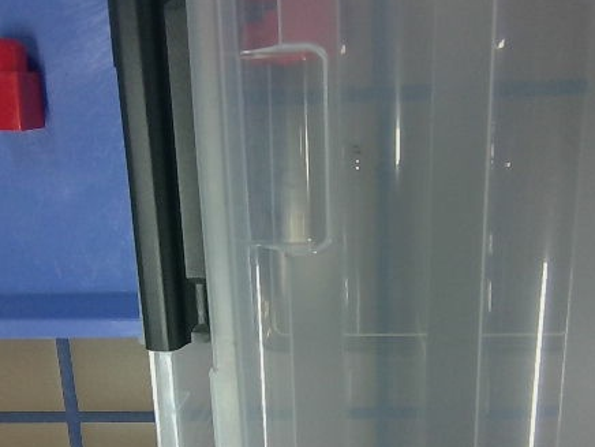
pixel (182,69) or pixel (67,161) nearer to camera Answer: pixel (182,69)
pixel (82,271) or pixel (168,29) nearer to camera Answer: pixel (168,29)
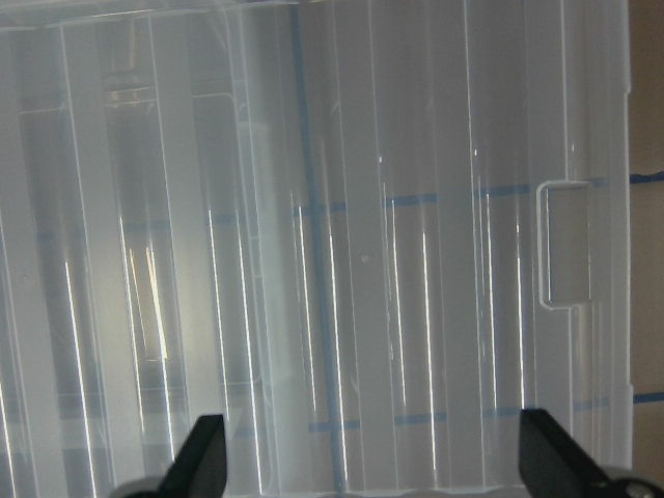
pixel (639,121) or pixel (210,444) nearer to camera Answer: pixel (210,444)
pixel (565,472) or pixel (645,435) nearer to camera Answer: pixel (565,472)
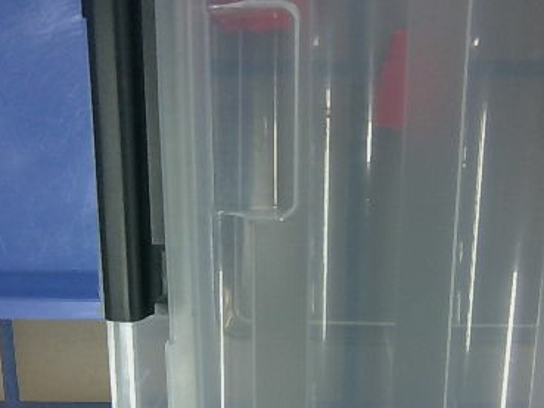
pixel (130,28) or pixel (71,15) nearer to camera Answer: pixel (130,28)
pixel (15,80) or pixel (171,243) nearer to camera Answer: pixel (171,243)
